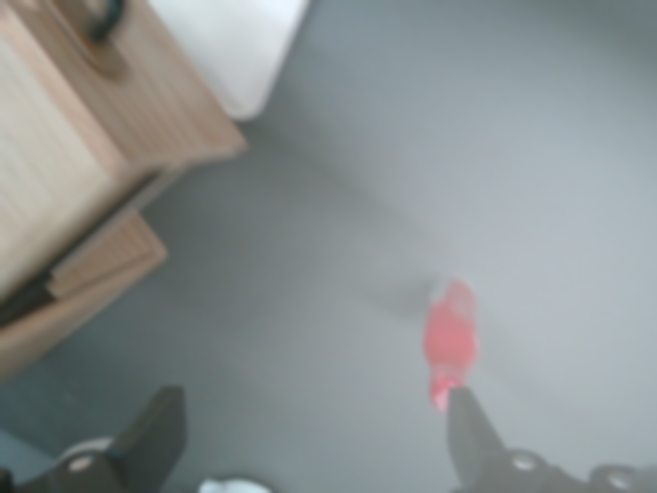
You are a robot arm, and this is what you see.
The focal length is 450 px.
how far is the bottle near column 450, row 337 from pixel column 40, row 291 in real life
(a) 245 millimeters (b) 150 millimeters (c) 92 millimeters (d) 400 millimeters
(d) 400 millimeters
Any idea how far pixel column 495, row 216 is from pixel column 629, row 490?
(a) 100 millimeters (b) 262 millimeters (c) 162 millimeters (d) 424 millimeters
(d) 424 millimeters
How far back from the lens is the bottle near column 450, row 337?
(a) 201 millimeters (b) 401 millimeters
(b) 401 millimeters
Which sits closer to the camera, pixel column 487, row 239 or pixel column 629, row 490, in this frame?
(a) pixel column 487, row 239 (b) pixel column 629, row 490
(b) pixel column 629, row 490
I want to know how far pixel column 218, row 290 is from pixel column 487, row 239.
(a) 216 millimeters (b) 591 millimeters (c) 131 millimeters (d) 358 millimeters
(d) 358 millimeters
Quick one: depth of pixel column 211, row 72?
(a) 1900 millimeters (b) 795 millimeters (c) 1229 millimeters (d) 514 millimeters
(d) 514 millimeters
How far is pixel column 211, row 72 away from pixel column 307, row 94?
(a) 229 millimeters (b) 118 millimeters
(b) 118 millimeters
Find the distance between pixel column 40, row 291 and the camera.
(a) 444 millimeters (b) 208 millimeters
(a) 444 millimeters
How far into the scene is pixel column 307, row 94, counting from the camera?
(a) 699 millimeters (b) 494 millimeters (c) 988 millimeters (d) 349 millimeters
(b) 494 millimeters
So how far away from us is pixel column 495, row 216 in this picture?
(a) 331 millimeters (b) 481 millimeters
(b) 481 millimeters
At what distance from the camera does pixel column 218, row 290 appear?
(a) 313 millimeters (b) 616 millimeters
(b) 616 millimeters
